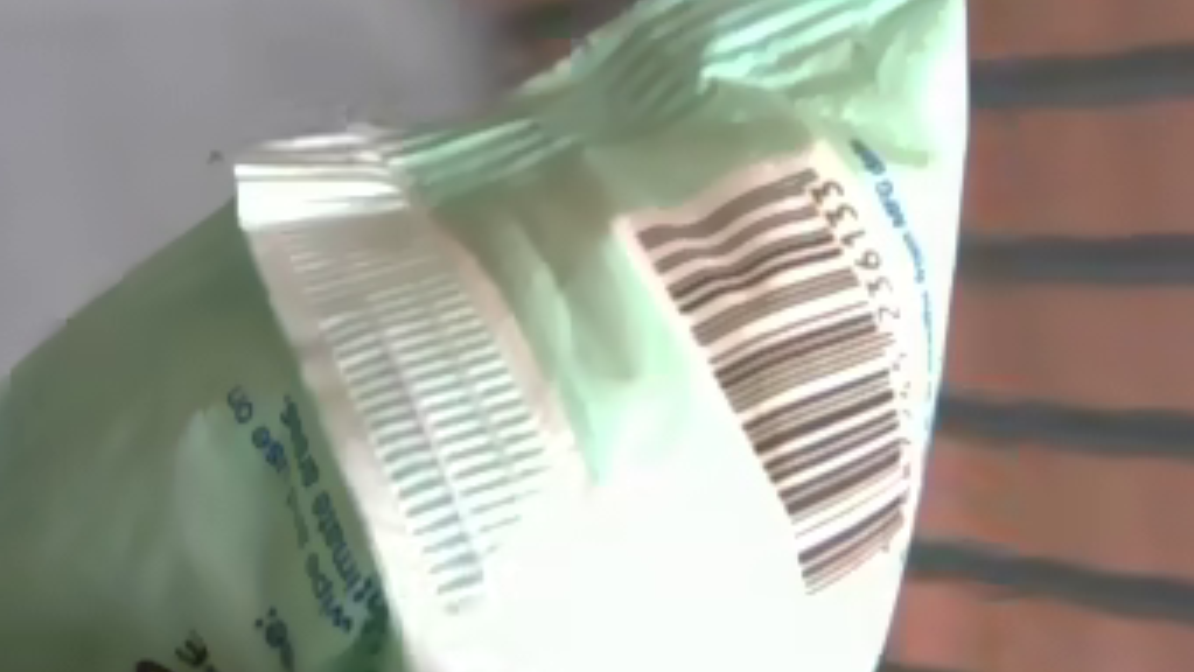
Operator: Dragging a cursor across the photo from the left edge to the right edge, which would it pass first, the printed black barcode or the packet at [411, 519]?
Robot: the packet
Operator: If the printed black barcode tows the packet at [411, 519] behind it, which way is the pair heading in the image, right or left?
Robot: right
